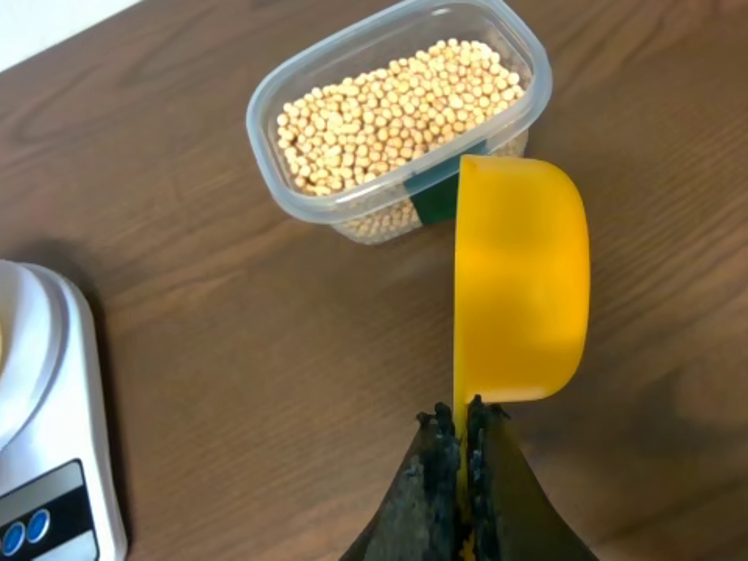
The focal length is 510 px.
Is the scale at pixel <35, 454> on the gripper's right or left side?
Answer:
left
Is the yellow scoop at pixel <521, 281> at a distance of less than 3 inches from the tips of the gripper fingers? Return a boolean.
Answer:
true
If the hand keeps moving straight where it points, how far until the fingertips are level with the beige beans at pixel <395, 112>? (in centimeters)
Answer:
~22.7 centimeters
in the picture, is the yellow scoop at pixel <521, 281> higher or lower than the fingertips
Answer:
higher
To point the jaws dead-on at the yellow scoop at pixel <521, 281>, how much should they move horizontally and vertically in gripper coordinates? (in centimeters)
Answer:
1.5 centimeters right, 2.8 centimeters up
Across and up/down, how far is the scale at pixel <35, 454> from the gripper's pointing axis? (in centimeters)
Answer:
22.7 centimeters left, 13.0 centimeters down
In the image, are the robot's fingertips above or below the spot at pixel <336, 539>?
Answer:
above
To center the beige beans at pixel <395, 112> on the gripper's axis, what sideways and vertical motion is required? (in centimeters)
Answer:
3.3 centimeters left, 3.7 centimeters up
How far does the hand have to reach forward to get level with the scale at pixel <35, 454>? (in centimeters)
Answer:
~13.5 centimeters
